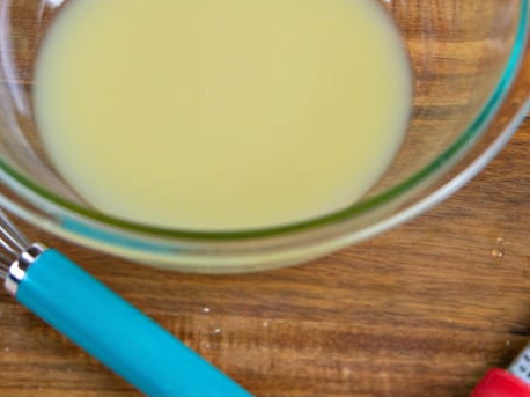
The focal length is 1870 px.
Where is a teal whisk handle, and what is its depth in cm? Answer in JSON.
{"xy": [147, 358], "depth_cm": 69.4}
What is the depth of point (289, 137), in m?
0.75
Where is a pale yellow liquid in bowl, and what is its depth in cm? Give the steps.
Position in the image: (222, 87)
Endpoints: (35, 90), (410, 80)
Span in the image = √((410 − 35)² + (90 − 80)²) = 375 px
True span ≈ 15.3 cm
Distance from the camera = focal length × true span ÷ span in the image = 1870 × 15.3 ÷ 375 = 76.3 cm
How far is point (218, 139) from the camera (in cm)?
74.9
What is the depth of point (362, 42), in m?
0.78
